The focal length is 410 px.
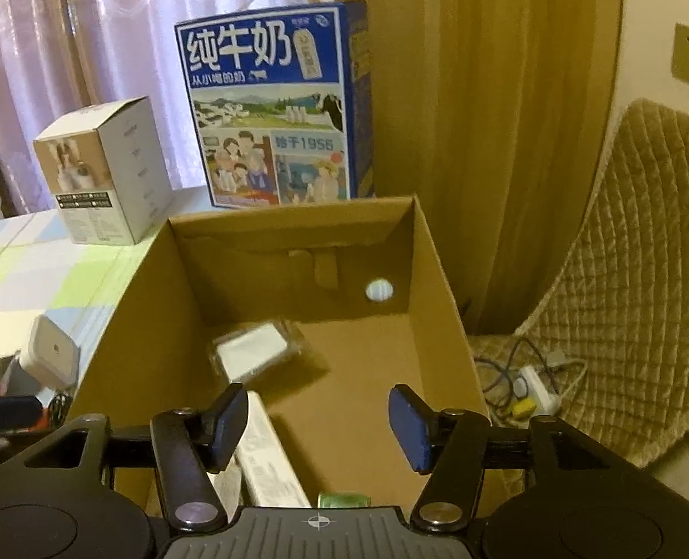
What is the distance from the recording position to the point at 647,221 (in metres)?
0.51

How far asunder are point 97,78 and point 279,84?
1.16 m

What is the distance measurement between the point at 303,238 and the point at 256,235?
0.129ft

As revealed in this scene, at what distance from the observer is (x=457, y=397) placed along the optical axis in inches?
8.87

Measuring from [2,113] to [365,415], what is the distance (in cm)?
176.6

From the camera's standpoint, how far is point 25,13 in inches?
36.43

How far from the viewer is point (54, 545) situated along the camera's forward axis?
3.9cm

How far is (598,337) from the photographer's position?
2.059ft

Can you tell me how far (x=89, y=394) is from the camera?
202 mm

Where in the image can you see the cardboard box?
(436, 298)

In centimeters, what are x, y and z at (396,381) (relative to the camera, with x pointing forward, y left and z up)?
(35.4, -4.6, -8.8)

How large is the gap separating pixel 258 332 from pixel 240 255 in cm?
7.0

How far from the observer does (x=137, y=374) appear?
26.2cm

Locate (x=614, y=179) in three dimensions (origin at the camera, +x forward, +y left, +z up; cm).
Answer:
(56.9, -44.8, 16.7)

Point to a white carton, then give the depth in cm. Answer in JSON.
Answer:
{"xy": [272, 457], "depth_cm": 24.1}

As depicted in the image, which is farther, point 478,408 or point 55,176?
point 55,176

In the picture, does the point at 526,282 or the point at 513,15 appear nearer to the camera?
the point at 513,15

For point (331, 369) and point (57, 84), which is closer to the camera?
point (331, 369)

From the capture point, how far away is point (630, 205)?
543 mm
